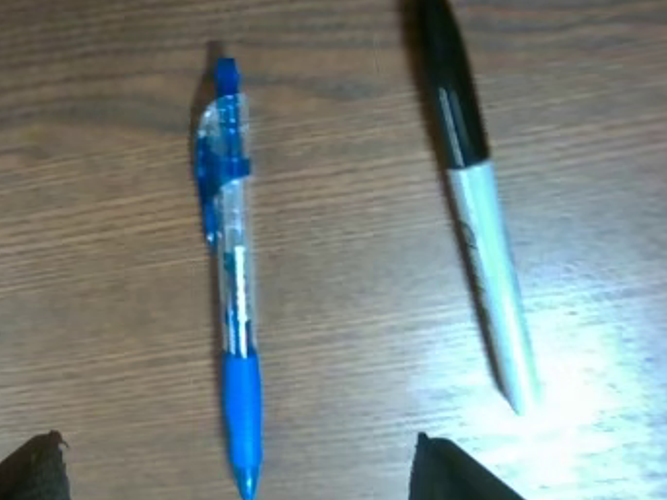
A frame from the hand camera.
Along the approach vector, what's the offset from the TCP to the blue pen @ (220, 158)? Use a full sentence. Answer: Along where the gripper points, the separation between its tips and the blue pen @ (220, 158) is 10.3 centimeters.
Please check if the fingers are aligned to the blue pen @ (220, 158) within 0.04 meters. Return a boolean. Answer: True
